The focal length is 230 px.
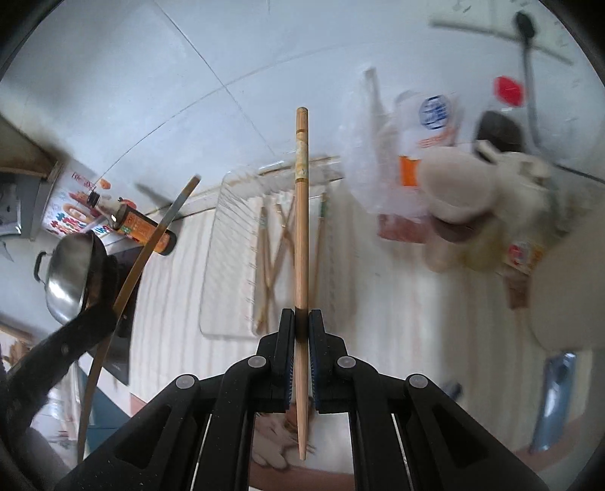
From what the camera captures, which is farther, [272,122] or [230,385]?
[272,122]

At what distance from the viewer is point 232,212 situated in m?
0.45

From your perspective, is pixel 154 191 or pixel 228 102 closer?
pixel 228 102

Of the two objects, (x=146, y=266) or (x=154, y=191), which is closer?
(x=154, y=191)

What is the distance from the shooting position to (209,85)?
0.708ft

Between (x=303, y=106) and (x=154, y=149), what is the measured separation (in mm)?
261

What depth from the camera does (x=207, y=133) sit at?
295 millimetres

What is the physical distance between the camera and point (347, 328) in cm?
29.7

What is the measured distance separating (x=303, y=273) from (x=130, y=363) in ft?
1.98

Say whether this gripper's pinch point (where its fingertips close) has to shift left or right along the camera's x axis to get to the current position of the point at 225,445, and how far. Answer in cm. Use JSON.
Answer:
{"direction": "left", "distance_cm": 2.0}

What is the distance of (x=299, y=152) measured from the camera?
4.73 inches

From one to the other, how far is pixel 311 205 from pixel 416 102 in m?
0.24

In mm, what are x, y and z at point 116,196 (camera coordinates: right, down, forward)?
(-458, -150, 429)

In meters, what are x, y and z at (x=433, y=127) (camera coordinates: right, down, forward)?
(0.139, -0.136, 0.188)

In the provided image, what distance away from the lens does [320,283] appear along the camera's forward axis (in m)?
0.33

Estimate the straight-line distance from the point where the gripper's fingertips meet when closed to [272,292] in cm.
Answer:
23.1

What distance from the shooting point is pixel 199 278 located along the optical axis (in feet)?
1.40

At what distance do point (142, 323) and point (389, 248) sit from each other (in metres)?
0.56

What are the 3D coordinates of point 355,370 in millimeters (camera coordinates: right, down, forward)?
(19, 39, 72)

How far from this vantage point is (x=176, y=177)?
1.288 ft

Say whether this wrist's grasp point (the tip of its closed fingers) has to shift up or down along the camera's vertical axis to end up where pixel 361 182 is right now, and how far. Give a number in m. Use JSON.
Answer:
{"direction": "up", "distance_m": 0.120}

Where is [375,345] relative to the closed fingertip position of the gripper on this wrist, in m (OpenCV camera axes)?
(0.095, 0.078, 0.146)

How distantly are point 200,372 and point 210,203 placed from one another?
34.0 centimetres

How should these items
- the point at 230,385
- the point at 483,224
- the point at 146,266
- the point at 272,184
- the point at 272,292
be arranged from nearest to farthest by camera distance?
the point at 230,385 < the point at 483,224 < the point at 272,292 < the point at 272,184 < the point at 146,266

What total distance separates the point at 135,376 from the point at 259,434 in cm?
37.4

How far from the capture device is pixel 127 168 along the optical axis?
1.130ft

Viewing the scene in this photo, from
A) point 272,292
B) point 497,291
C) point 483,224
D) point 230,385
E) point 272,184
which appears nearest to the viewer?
point 230,385
